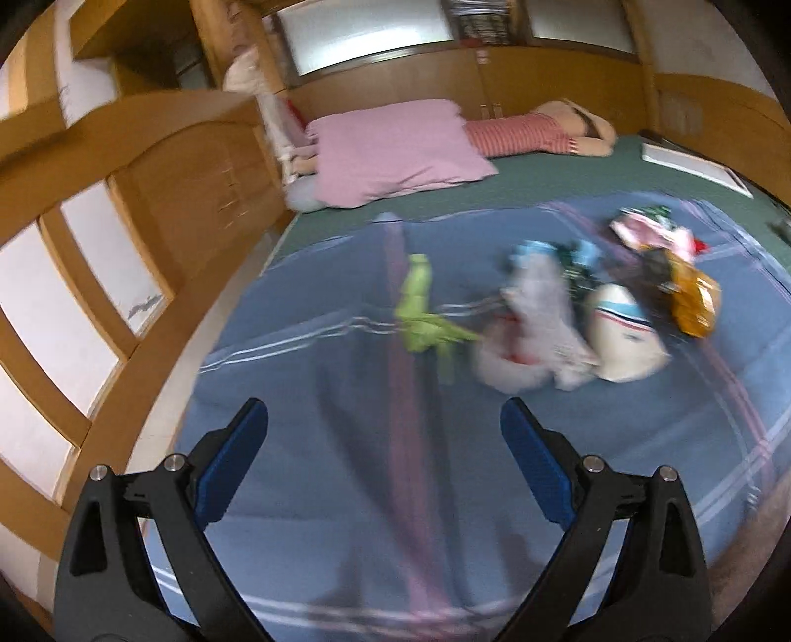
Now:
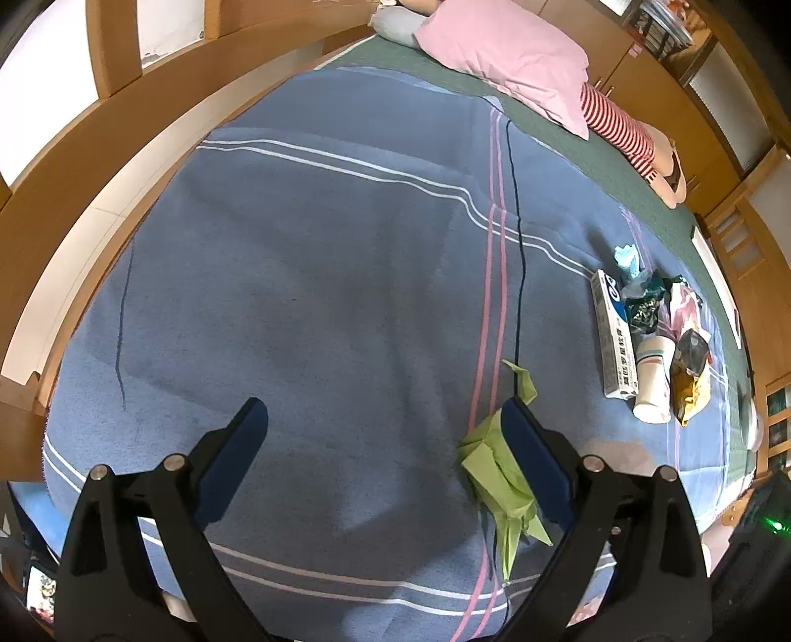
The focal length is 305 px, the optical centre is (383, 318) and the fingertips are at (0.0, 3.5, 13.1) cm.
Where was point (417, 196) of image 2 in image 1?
[332, 342]
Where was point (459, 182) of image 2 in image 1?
[358, 313]
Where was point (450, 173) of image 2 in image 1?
[351, 309]
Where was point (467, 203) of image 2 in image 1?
[366, 325]
